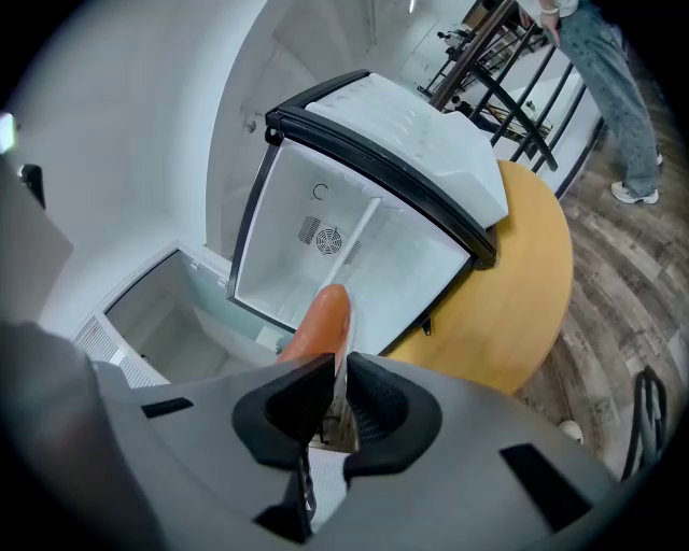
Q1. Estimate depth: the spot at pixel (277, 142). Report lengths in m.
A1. 0.217 meters

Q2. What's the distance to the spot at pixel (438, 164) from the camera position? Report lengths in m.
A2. 0.212 meters

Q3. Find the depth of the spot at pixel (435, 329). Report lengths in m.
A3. 0.332 meters

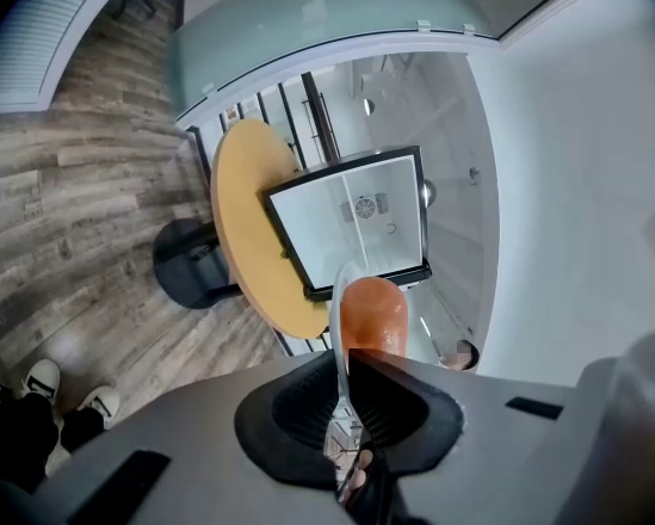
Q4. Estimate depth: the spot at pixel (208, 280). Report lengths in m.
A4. 1.049 meters

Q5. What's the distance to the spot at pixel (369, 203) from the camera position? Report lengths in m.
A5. 0.680 meters

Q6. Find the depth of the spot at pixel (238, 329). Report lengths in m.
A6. 1.192 meters

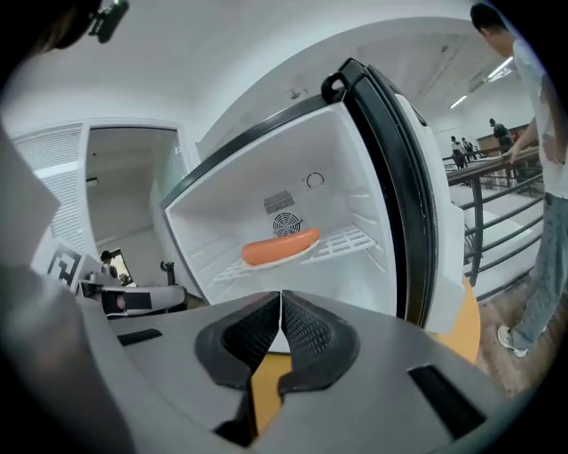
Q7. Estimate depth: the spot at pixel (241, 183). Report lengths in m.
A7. 0.280 meters

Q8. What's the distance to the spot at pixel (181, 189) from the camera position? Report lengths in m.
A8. 0.208 meters

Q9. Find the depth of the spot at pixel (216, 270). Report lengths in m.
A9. 0.311 meters

